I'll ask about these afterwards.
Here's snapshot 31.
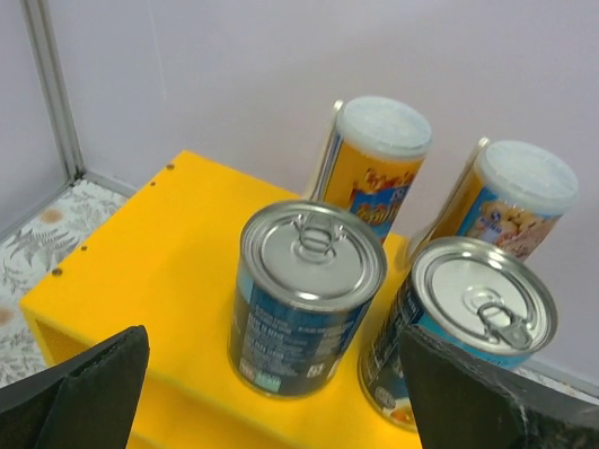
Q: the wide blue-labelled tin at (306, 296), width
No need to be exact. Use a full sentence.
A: From the image, the width of the wide blue-labelled tin at (306, 296) is estimated at 3 inches.
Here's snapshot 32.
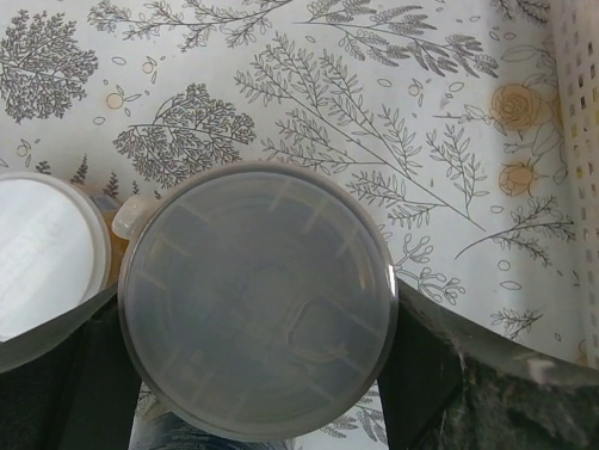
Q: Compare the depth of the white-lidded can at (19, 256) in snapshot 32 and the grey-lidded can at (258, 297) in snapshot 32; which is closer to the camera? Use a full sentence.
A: The white-lidded can at (19, 256) in snapshot 32 and the grey-lidded can at (258, 297) in snapshot 32 differ in depth, and the closer of them is the grey-lidded can.
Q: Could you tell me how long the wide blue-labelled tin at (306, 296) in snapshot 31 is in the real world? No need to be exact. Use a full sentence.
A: Taking its longest dimension, the wide blue-labelled tin at (306, 296) in snapshot 31 measures about 5 inches.
